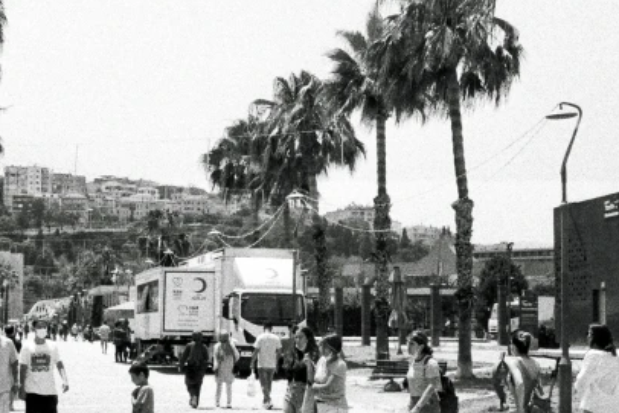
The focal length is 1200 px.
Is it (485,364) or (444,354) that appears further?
(444,354)

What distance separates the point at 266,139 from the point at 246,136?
6810mm

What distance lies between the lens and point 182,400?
1069 inches

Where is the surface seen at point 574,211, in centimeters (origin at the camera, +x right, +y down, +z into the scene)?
(1208, 22, 5547)

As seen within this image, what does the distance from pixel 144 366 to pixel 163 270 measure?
1132 inches

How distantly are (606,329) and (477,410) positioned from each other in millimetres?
12006

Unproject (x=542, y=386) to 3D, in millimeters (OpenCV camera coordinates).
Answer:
(2257, 1749, 11735)

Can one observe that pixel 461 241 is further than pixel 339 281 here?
No

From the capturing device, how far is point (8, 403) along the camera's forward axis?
50.5ft

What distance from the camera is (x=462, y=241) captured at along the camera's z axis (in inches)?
1231

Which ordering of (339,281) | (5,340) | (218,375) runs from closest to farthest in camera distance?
(5,340)
(218,375)
(339,281)

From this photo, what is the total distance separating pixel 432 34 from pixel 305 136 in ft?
47.0

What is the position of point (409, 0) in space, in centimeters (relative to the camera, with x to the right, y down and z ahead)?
(264, -545, 3213)

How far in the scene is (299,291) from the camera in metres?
39.8

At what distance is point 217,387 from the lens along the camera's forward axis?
24.7m

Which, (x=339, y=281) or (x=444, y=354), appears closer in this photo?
(x=444, y=354)

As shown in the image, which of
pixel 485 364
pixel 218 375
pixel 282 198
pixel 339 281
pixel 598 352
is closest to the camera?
pixel 598 352

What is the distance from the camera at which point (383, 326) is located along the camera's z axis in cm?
3900

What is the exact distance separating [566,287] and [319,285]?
51.5ft

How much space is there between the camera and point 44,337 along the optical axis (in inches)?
606

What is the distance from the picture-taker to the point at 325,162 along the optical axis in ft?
149

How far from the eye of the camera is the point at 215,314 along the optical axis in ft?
136

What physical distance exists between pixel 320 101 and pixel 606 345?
29878mm
